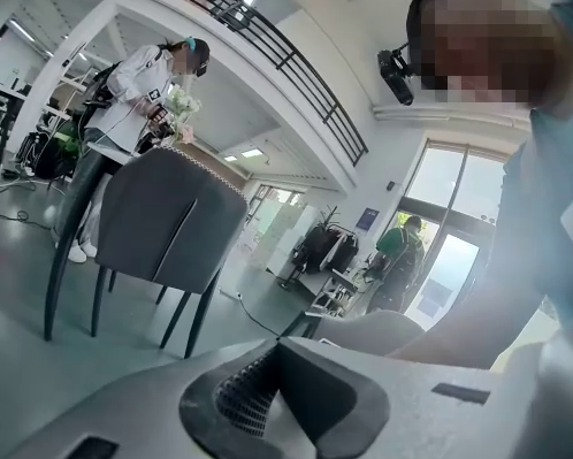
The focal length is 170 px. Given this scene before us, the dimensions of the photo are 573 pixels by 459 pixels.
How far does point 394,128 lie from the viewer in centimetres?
380.7

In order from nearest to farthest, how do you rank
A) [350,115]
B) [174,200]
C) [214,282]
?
[174,200] < [214,282] < [350,115]

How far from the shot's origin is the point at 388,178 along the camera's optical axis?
3.37m

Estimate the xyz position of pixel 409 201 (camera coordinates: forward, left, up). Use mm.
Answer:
(3100, -2398, 592)

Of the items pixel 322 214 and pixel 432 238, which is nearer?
pixel 432 238

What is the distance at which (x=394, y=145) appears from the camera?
3606mm

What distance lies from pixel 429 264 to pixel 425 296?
1.763 ft

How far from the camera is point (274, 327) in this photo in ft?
4.85

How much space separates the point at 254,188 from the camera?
665.3 cm

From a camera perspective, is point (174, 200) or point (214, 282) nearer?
point (174, 200)

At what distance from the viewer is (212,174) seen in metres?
0.41

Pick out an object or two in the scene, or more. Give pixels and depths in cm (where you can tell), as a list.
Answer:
- dark grey chair [165,230]: 41.8 cm
- person [152,75]

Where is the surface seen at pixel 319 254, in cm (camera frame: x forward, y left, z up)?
(301.5, -57.7, -43.7)

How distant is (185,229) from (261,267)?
11.413ft

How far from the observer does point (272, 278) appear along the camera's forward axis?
3204 millimetres

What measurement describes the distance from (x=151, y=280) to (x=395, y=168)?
423.8cm

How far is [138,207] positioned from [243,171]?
7.22 m

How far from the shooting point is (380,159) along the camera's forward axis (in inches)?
146.07
